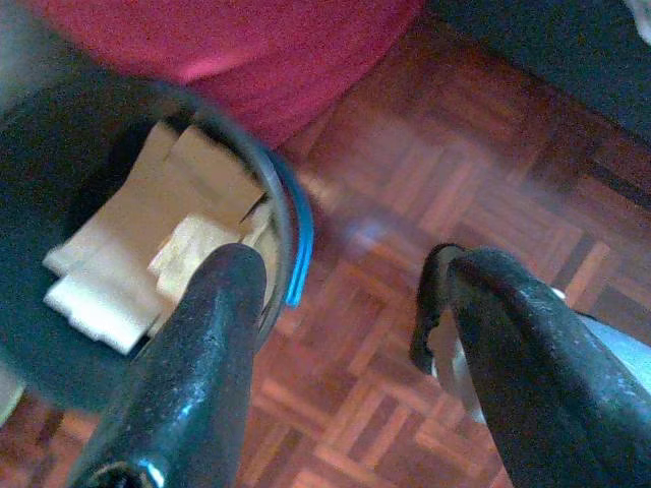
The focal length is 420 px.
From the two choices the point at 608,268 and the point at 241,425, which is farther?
the point at 608,268

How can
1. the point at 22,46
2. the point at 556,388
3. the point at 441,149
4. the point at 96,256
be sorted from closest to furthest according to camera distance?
the point at 556,388 → the point at 22,46 → the point at 96,256 → the point at 441,149

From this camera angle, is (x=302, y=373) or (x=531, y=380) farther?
(x=302, y=373)

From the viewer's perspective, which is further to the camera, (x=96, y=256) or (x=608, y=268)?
(x=608, y=268)

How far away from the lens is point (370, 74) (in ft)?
1.951

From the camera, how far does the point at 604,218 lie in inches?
24.07

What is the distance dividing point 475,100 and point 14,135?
56.1 cm

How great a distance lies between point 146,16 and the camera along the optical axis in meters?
0.274

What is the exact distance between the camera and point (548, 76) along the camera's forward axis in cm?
58.7

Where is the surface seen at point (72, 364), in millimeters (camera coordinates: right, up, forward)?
(-242, -115, 393)

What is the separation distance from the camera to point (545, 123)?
1.968 feet

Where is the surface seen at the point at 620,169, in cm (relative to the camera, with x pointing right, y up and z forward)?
(44.8, 11.4, 60.5)

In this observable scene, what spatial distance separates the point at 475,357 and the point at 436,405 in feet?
2.013

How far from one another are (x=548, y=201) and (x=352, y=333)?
35.8 centimetres

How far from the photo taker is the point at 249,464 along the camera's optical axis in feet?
2.157

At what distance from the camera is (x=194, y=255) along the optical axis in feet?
1.461

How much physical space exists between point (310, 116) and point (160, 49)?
242 mm

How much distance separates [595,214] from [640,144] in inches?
4.75

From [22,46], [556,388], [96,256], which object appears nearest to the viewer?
[556,388]

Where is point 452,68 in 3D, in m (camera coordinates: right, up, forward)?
(0.188, 0.258, 0.593)

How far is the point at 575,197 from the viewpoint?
1.994ft

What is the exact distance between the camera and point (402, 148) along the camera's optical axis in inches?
23.95

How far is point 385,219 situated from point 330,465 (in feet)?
1.326
